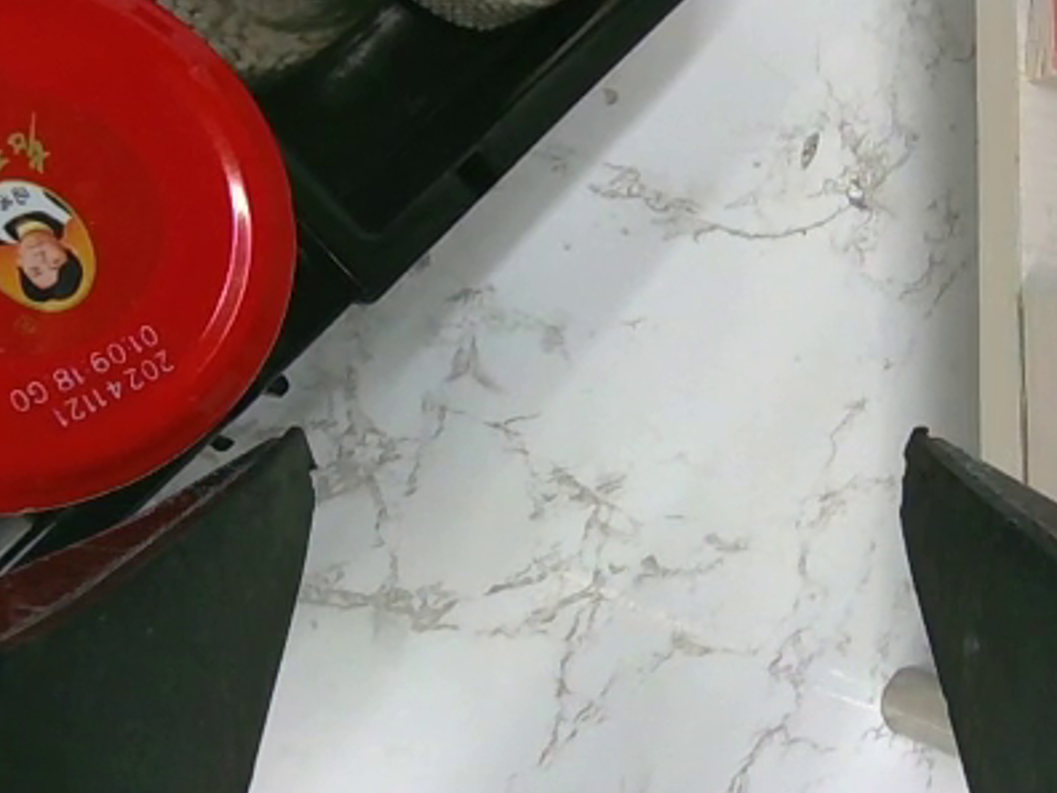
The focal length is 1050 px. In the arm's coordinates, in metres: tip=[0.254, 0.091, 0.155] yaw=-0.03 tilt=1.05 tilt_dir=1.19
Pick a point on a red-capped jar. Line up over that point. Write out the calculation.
Red-capped jar: pixel (12, 222)
Spot straight below the gripper: (323, 438)
Error right in the picture ≈ -0.075 m
Error up in the picture ≈ 0.030 m
Picture right, in the arm's axes = (cos(yaw), sin(yaw)) = (cos(-0.03), sin(-0.03)) = (1.000, -0.030)
Picture up, in the arm's axes = (-sin(yaw), cos(yaw)) = (0.030, 1.000)
Move = error right × picture right + error up × picture up = -0.075 × (1.000, -0.030) + 0.030 × (0.030, 1.000) = (-0.074, 0.032) m
New position = tip + move = (0.254, 0.091) + (-0.074, 0.032) = (0.180, 0.123) m
Distance to move = √((-0.074)² + 0.032²) = 0.081 m
Lined up to begin with (within 0.02 m)? 0.081 ≥ 0.02, so no
